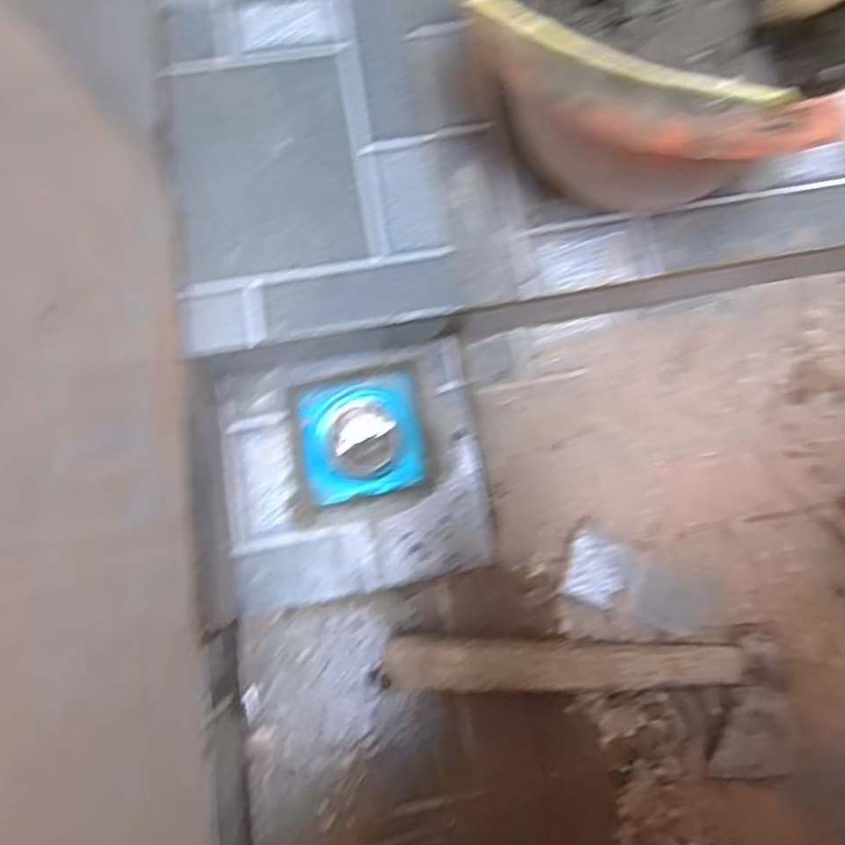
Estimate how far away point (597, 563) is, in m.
0.569
